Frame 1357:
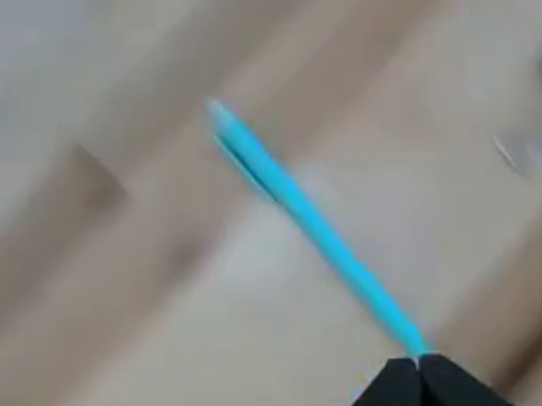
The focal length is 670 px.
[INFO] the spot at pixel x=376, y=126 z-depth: 27.6cm.
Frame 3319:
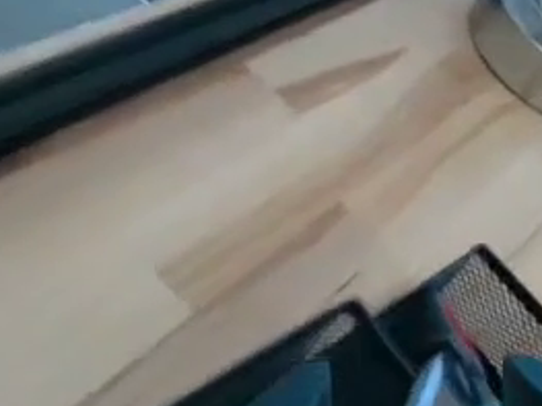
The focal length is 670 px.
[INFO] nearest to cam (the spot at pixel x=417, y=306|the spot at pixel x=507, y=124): The spot at pixel x=417, y=306.
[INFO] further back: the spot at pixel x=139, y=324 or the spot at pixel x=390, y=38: The spot at pixel x=390, y=38.
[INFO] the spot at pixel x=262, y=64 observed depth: 35.2cm.
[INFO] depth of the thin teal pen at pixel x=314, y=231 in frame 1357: 26.9cm.
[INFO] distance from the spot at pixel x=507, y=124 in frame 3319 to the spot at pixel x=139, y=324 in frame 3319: 25.3cm.
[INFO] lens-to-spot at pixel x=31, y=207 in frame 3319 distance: 26.4cm.
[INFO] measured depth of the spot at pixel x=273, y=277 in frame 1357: 26.8cm.
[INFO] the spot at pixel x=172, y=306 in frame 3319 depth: 25.5cm.
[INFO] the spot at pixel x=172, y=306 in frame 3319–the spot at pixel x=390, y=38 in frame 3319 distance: 22.8cm.
